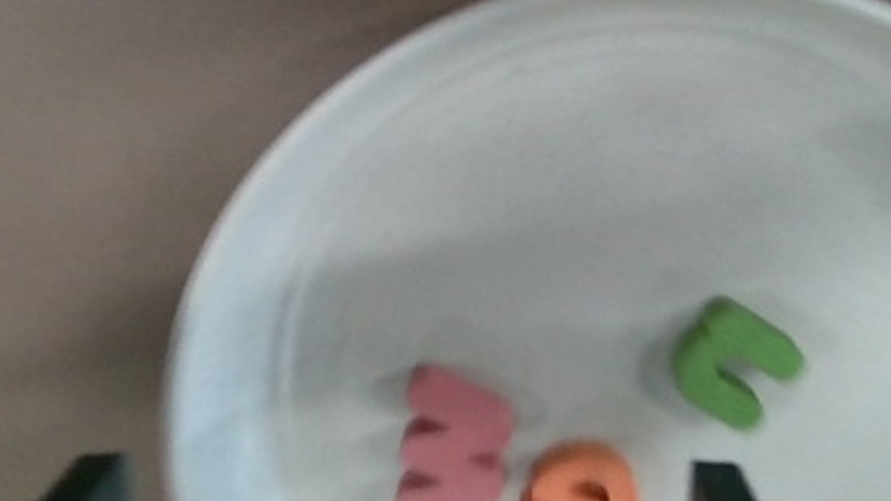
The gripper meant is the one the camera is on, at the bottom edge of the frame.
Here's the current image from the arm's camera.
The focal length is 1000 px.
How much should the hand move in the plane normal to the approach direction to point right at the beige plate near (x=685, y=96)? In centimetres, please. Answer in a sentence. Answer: The sideways and vertical offset from the gripper's axis to the beige plate near (x=685, y=96) is 5.4 centimetres to the right and 5.9 centimetres up.
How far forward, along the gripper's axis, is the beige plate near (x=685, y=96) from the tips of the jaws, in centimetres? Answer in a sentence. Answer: Projected onto the approach axis, the distance from the fingertips to the beige plate near (x=685, y=96) comes to 5.3 centimetres.
